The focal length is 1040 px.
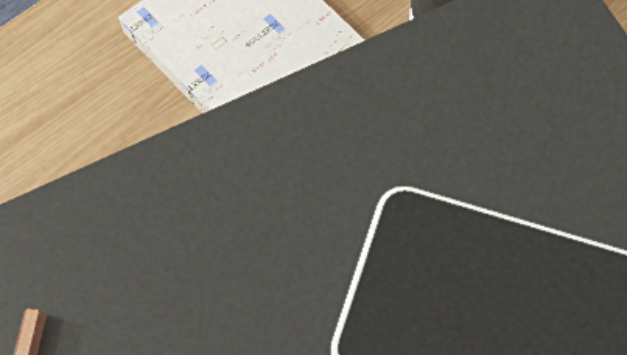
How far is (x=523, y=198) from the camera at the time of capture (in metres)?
0.374

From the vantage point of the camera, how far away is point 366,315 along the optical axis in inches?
13.78

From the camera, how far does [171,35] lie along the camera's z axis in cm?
86.2

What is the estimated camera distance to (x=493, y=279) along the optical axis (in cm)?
35.4

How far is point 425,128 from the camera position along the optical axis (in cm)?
38.6

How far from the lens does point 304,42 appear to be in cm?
85.6

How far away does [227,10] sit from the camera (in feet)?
2.854
